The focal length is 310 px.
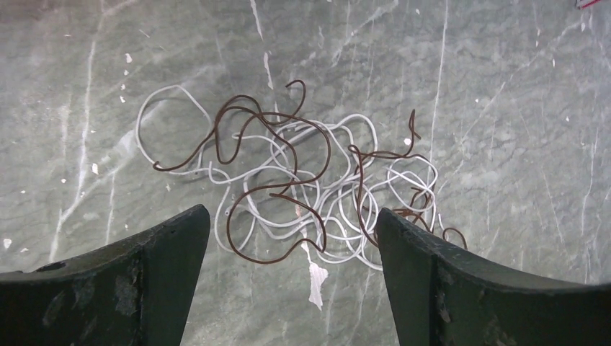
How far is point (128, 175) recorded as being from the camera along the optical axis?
21.8cm

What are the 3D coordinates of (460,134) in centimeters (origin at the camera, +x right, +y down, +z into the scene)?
(15.6, -4.0, 30.8)

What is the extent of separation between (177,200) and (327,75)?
160 mm

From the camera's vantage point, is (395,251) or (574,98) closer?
(395,251)

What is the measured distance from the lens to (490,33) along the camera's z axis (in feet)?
1.082

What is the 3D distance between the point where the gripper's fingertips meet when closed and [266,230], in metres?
0.095

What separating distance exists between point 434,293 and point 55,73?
0.260 meters

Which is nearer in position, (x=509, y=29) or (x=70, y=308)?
(x=70, y=308)

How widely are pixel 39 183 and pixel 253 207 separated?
14.0cm

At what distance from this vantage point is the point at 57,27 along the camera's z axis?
21.1cm

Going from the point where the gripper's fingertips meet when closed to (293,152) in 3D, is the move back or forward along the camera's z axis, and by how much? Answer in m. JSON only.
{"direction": "forward", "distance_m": 0.103}

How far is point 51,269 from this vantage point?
0.239 ft

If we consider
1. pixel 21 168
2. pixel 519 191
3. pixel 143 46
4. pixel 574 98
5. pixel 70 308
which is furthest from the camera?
pixel 574 98

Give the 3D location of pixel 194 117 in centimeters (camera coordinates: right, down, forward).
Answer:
(-8.3, -4.4, 23.4)

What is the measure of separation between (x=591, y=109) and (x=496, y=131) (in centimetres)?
15.5

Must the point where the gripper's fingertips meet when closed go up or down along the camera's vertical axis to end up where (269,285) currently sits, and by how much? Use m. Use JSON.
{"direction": "down", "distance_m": 0.069}

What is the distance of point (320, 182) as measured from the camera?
261 mm

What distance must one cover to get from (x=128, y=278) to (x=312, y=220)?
184mm

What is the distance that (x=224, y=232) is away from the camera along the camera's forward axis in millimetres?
235

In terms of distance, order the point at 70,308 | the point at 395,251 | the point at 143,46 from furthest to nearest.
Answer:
the point at 143,46, the point at 395,251, the point at 70,308

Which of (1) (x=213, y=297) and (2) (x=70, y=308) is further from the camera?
(1) (x=213, y=297)

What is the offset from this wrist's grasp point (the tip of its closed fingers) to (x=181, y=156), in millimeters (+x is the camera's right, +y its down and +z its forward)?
(-85, -31, 81)

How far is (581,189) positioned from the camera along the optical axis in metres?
0.356

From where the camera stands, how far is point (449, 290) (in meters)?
0.074

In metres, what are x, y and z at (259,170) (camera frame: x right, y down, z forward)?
(-0.035, -0.004, 0.245)

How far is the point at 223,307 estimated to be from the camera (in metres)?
0.231

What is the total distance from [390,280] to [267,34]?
216 millimetres
